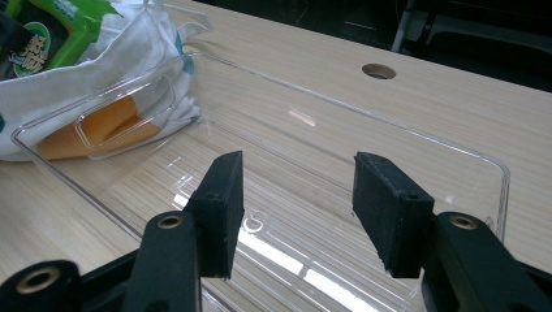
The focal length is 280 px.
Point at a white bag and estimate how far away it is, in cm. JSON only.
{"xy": [138, 44], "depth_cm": 22.7}
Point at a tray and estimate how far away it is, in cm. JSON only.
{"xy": [309, 267], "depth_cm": 19.6}
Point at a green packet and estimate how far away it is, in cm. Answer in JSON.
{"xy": [61, 21], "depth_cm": 25.6}
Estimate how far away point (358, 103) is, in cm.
34.8
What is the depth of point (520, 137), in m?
0.311
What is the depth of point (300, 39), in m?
0.489
